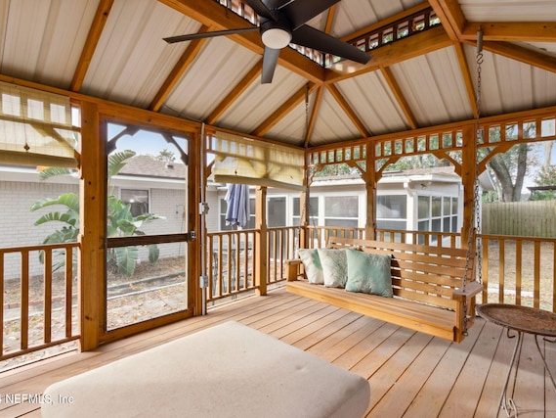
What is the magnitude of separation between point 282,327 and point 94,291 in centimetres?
201

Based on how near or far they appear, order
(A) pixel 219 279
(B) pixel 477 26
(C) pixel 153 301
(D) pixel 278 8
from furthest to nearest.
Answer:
(C) pixel 153 301 → (A) pixel 219 279 → (B) pixel 477 26 → (D) pixel 278 8

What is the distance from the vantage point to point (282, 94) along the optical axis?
4101 millimetres

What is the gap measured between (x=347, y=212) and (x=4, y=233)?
7423 mm

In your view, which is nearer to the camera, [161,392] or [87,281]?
[161,392]

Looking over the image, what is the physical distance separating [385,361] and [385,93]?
3.22 metres

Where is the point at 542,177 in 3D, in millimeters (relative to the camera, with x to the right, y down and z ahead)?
(9979, -1178, 10966)

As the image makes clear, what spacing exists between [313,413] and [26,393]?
2.34 m

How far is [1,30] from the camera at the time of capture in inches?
86.5

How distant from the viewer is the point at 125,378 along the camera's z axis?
4.84 ft

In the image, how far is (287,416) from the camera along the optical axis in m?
1.20

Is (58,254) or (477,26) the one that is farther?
(58,254)

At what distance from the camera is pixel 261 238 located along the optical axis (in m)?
4.54

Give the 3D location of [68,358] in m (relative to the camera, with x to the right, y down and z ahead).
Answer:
(-1.95, 1.39, 2.72)

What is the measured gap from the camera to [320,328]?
330cm

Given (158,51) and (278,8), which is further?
(158,51)

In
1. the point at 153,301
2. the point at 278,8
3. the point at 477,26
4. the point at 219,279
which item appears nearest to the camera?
the point at 278,8

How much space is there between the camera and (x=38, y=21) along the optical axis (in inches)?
87.9

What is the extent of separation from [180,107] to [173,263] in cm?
557

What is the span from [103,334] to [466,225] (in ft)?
14.3

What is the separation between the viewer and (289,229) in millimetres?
5250

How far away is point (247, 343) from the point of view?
6.08 feet

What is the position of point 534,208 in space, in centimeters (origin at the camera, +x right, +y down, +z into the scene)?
(640, -2, 725)
